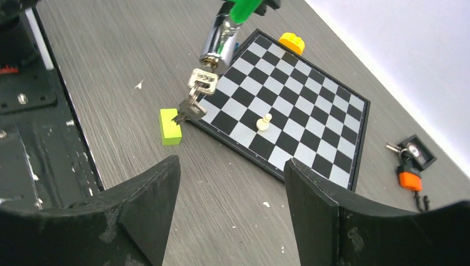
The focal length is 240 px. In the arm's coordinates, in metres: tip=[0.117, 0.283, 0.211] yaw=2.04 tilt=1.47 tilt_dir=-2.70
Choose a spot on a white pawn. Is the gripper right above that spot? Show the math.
White pawn: pixel (263, 121)
Going straight down, the gripper lands at: (187, 228)
Offset right in the picture ≈ 0.101 m
Offset up in the picture ≈ 0.168 m
Picture right, in the arm's axes = (cos(yaw), sin(yaw)) = (cos(2.04), sin(2.04)) = (-0.452, 0.892)
Picture up, in the arm's axes = (-sin(yaw), cos(yaw)) = (-0.892, -0.452)
Move = offset right * picture right + offset up * picture up = 0.101 * (-0.452, 0.892) + 0.168 * (-0.892, -0.452) = (-0.196, 0.014) m
New position = tip + move = (0.117, 0.283) + (-0.196, 0.014) = (-0.079, 0.297) m
Distance to move = sqrt((-0.196)^2 + 0.014^2) = 0.196 m
Lined up (within 0.02 m)? 0.196 >= 0.02, so no
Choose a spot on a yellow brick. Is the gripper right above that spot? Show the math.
Yellow brick: pixel (170, 129)
Going straight down, the gripper lands at: (187, 228)
Offset right in the picture ≈ -0.043 m
Offset up in the picture ≈ 0.127 m
Picture right, in the arm's axes = (cos(yaw), sin(yaw)) = (cos(2.04), sin(2.04)) = (-0.452, 0.892)
Picture up, in the arm's axes = (-sin(yaw), cos(yaw)) = (-0.892, -0.452)
Move = offset right * picture right + offset up * picture up = -0.043 * (-0.452, 0.892) + 0.127 * (-0.892, -0.452) = (-0.094, -0.096) m
New position = tip + move = (0.117, 0.283) + (-0.094, -0.096) = (0.023, 0.187) m
Distance to move = sqrt((-0.094)^2 + (-0.096)^2) = 0.134 m
Lined up (within 0.02 m)? 0.134 >= 0.02, so no
